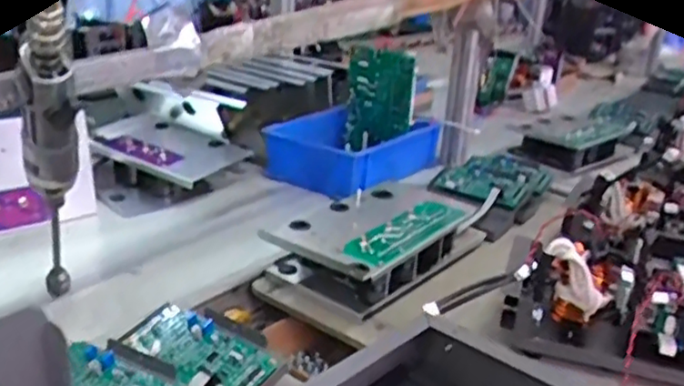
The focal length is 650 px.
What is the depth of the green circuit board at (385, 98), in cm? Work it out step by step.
Edges: (365, 46), (360, 150)
Actual size ≈ 18.8 cm
Size in pixels = √((365 − 360)² + (150 − 46)²) = 104 px
Depth = focal length × actual size / size in pixels = 650 × 18.8 / 104 = 117.5 cm
